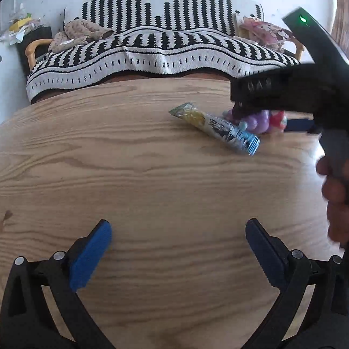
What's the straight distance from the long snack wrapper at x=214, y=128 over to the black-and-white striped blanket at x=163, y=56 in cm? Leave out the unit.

64

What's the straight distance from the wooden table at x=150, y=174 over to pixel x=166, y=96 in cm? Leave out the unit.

15

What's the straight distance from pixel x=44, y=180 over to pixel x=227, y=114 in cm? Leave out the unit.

23

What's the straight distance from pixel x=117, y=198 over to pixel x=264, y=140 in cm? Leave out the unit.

18

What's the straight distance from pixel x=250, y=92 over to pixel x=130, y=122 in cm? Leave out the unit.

14

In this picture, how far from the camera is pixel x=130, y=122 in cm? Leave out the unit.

19

